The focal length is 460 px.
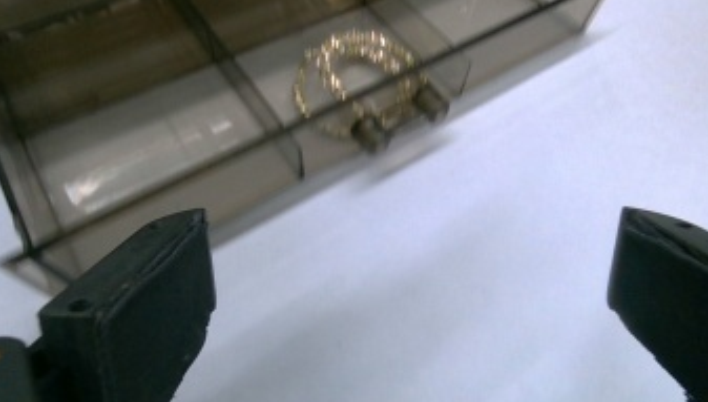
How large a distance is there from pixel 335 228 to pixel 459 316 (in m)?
0.048

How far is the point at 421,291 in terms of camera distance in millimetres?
140

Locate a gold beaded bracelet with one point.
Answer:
[351,64]

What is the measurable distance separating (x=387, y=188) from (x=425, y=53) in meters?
0.071

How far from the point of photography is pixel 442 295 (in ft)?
0.456

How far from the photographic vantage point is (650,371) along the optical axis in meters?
0.129

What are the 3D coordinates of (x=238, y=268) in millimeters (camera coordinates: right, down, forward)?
(-36, 21, 142)

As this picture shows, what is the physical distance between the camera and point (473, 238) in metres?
0.150

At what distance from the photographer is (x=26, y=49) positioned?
0.181 meters

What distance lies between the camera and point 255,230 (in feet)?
0.489

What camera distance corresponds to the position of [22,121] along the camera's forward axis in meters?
0.167

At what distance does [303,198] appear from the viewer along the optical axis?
0.156 meters

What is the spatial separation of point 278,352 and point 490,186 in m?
0.091

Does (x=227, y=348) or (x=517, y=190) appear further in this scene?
(x=517, y=190)

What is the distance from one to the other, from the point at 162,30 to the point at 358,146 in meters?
0.102

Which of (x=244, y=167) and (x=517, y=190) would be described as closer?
(x=244, y=167)

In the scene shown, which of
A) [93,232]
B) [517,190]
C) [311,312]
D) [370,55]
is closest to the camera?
[93,232]

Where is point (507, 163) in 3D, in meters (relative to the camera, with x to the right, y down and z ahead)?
(0.056, -0.014, 0.167)
